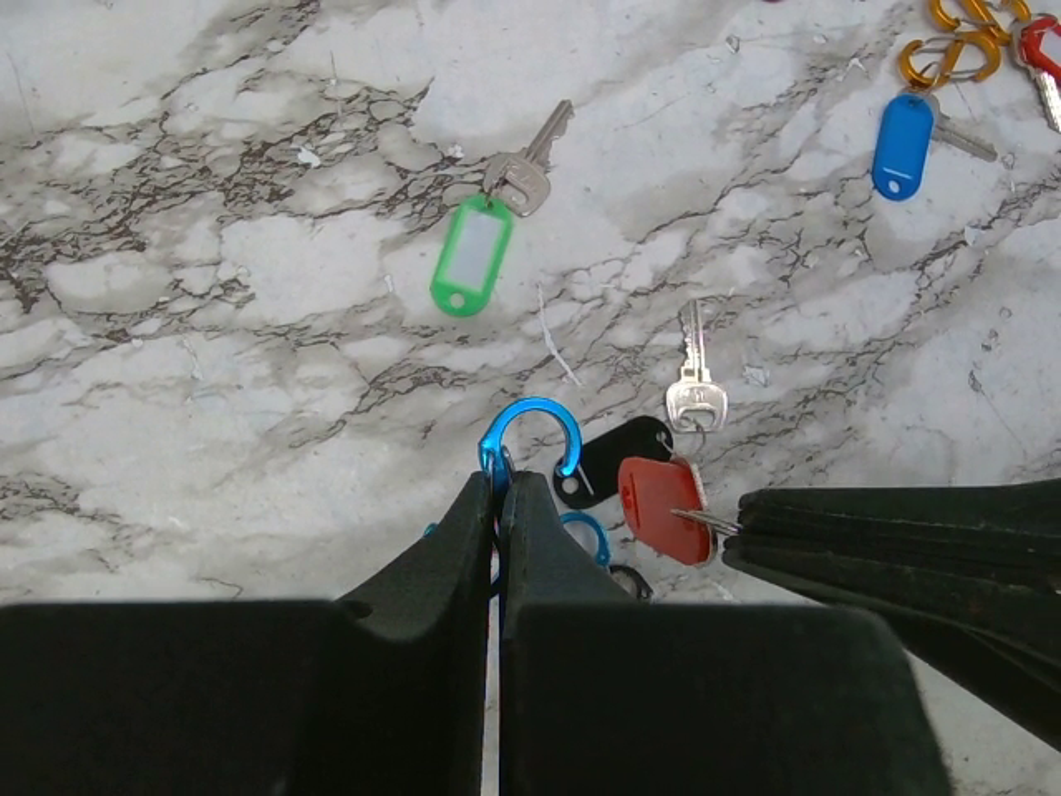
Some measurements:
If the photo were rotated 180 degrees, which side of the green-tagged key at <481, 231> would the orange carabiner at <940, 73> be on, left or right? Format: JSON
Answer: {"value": "left"}
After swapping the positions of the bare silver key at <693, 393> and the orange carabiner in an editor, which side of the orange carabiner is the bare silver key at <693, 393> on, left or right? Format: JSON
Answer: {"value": "right"}
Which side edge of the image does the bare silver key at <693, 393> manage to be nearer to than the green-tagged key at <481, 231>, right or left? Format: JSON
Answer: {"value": "right"}
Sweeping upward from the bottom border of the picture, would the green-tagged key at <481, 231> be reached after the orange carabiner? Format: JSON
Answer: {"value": "no"}
